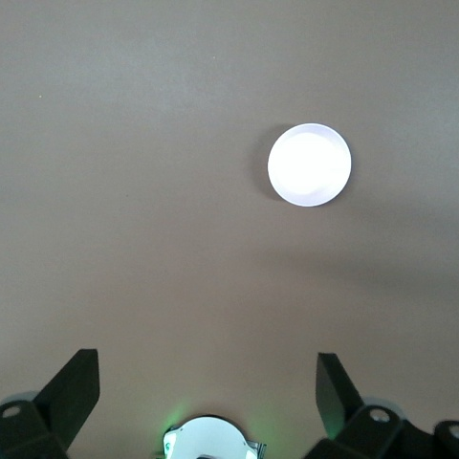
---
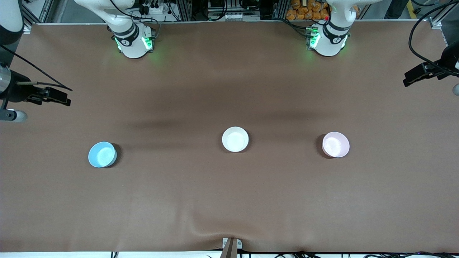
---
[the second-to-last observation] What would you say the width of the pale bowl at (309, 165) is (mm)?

123mm

